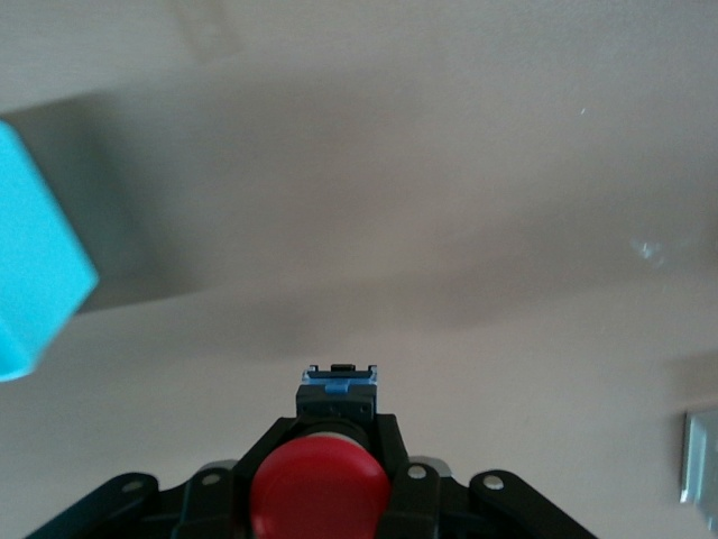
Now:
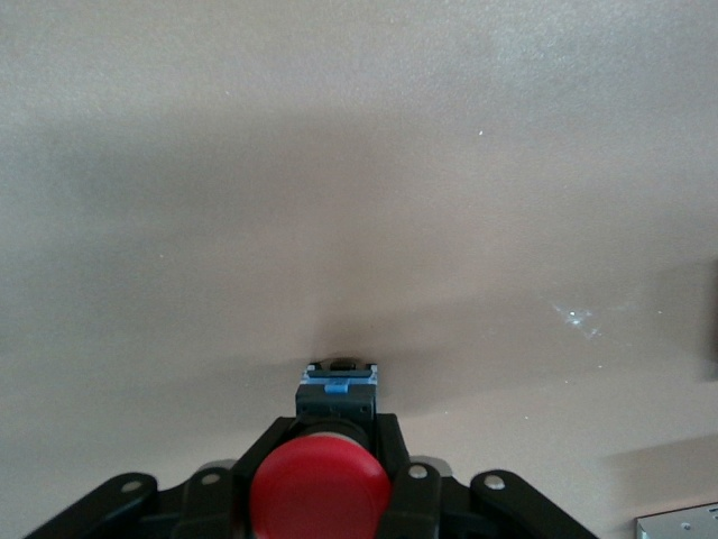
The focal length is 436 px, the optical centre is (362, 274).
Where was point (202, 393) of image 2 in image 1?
[360, 313]
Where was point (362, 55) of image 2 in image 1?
[500, 58]
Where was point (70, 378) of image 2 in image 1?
[266, 303]
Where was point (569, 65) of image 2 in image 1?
[656, 56]
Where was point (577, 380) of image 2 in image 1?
[645, 299]
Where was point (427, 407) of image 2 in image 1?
[527, 321]
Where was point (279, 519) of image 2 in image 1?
on the gripper
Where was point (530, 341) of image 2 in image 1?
[610, 269]
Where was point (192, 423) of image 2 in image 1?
[350, 336]
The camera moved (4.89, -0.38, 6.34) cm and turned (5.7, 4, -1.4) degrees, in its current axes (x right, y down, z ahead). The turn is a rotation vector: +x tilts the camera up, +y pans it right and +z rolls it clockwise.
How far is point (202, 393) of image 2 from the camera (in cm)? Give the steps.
Match in image 1: (360, 313)
Lens distortion: small
With the camera's turn undone = (360, 313) rotated by (-5.7, -4, 1.4) degrees = (328, 357)
Shift in x = 328 - 202 = 126 px
Pixels from centre = 328 - 362 = -34 px
Depth = (focal length · move right - pixels from centre · move ahead) / shift = (436 · 4.89 - (-34) · 6.34) / 126 = (2132.04 - (-215.56)) / 126 = 2347.6 / 126 = 18.6 cm
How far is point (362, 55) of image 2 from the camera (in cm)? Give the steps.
Match in image 1: (500, 58)
Lens distortion: small
With the camera's turn undone = (500, 58) rotated by (-5.7, -4, 1.4) degrees = (467, 116)
Shift in x = 467 - 362 = 105 px
Pixels from centre = 467 - 362 = 105 px
Depth = (focal length · move right - pixels from centre · move ahead) / shift = (436 · 4.89 - 105 · 6.34) / 105 = (2132.04 - 665.7) / 105 = 1466.34 / 105 = 14.0 cm
